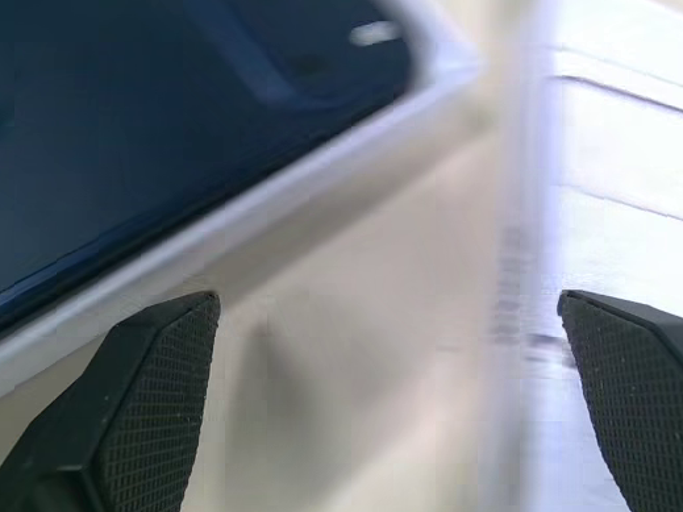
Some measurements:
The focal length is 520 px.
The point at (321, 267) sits 13.4 cm from the camera.
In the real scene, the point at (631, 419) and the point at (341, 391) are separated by 6.7 cm, point to point.
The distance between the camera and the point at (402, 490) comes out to 12.0 cm.
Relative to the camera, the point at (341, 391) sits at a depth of 12.6 cm.
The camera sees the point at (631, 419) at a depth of 7.7 cm.
